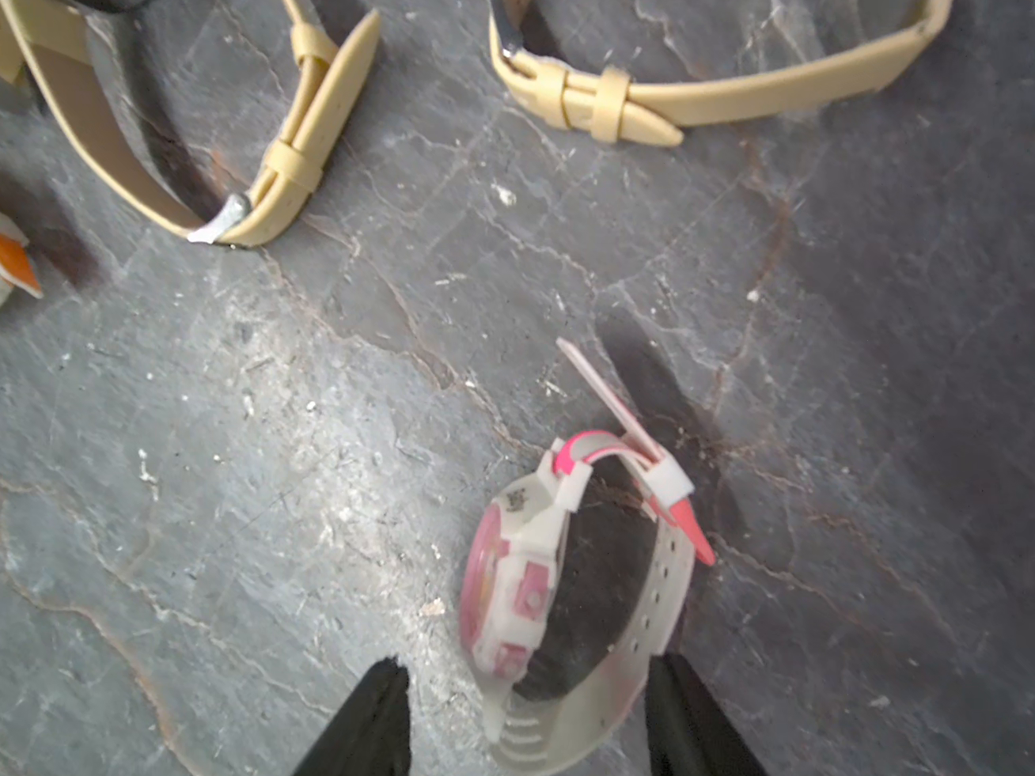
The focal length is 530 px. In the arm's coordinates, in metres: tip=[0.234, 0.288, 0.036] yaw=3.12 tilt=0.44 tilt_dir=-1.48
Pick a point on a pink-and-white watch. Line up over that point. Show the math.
Pink-and-white watch: pixel (502, 588)
Going straight down, the gripper lands at: (533, 636)
Gap right in the picture ≈ -0.003 m
Gap up in the picture ≈ 0.022 m
Picture right, in the arm's axes = (cos(yaw), sin(yaw)) = (cos(3.12), sin(3.12)) = (-1.000, 0.022)
Picture up, in the arm's axes = (-sin(yaw), cos(yaw)) = (-0.022, -1.000)
Move = gap right × picture right + gap up × picture up = -0.003 × (-1.000, 0.022) + 0.022 × (-0.022, -1.000) = (0.003, -0.022) m
Target = tip + move = (0.234, 0.288) + (0.003, -0.022) = (0.237, 0.266) m
Distance to move = √(0.003² + (-0.022)²) = 0.022 m
Already lined up (within 0.02 m)? 0.022 ≥ 0.02, so no
